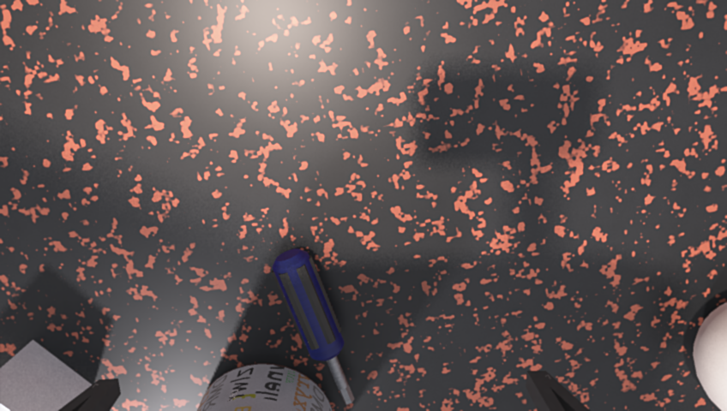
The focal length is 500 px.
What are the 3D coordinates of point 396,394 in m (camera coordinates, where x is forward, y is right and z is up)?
(0.276, 0.018, -0.104)

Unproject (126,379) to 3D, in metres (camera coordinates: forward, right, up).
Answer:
(0.271, -0.128, -0.094)

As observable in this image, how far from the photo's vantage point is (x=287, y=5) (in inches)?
8.57

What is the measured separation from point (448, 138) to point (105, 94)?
15.8 cm

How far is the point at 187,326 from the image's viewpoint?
262mm

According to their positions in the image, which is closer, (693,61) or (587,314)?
(693,61)

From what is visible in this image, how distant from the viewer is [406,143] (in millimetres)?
236

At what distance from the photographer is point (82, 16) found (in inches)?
8.59

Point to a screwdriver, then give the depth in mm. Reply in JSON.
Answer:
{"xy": [311, 312], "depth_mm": 240}

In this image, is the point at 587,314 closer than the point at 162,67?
No

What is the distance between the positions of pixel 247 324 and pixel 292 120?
0.110 m

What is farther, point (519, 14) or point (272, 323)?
point (272, 323)

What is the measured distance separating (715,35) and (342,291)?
0.209m

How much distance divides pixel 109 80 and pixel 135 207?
0.060 meters

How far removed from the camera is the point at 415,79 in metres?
0.227

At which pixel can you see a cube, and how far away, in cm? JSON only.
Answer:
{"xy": [38, 381], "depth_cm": 25.0}

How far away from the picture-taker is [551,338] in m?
0.267

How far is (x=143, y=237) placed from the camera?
9.76 inches

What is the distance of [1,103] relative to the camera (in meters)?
0.228
